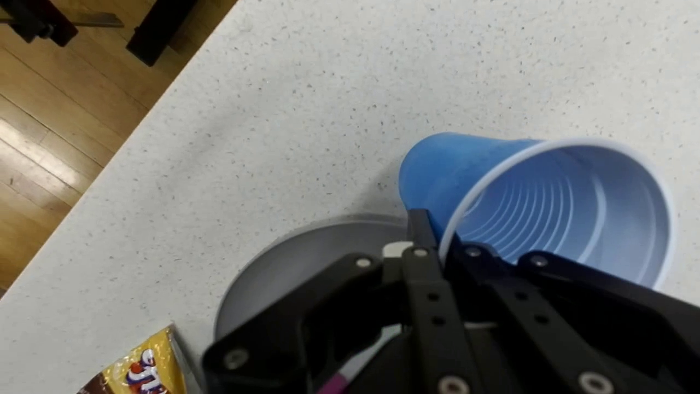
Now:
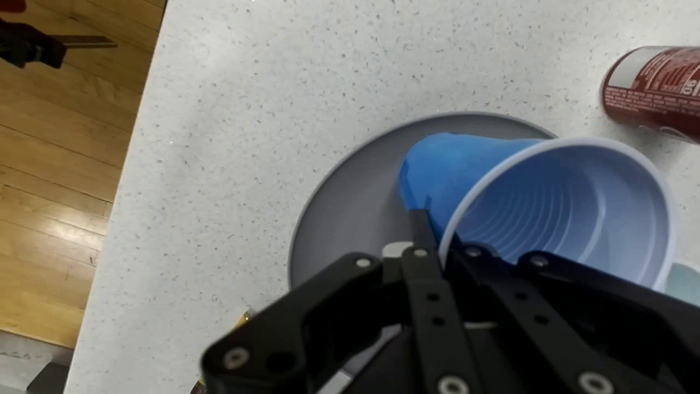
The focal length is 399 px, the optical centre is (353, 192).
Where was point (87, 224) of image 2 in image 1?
[20, 145]
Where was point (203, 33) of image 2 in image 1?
[215, 91]
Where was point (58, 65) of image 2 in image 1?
[64, 44]
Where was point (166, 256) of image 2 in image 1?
[112, 258]
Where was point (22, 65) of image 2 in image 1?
[29, 40]
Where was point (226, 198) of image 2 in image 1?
[186, 227]
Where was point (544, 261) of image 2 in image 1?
on the gripper
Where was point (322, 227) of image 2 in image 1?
[262, 277]
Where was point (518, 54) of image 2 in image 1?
hidden
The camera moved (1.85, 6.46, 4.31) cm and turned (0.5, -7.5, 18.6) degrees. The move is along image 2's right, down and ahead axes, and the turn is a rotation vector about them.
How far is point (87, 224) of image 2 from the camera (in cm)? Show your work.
In image 1: (20, 145)
Lens distortion: small
Corrected for the turn = (20, 145) rotated by (-0.5, 7.5, -18.6) degrees = (102, 243)
Parallax in y = 243 − 224 = 19 px
Pixels from centre = 243 − 192 = 51 px
Depth = (focal length × move down − pixels from centre × move ahead) ÷ parallax = (399 × 6.46 − 51 × 4.31) ÷ 19 = (2577.54 − 219.81) ÷ 19 = 2357.73 ÷ 19 = 124.1 cm
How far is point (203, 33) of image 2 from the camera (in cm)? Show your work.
In image 1: (215, 91)
Lens distortion: small
Corrected for the turn = (215, 91) rotated by (-0.5, 7.5, -18.6) degrees = (248, 138)
Parallax in y = 138 − 33 = 105 px
Pixels from centre = 138 − 192 = -54 px
Depth = (focal length × move down − pixels from centre × move ahead) ÷ parallax = (399 × 6.46 − (-54) × 4.31) ÷ 105 = (2577.54 − (-232.74)) ÷ 105 = 2810.28 ÷ 105 = 26.8 cm
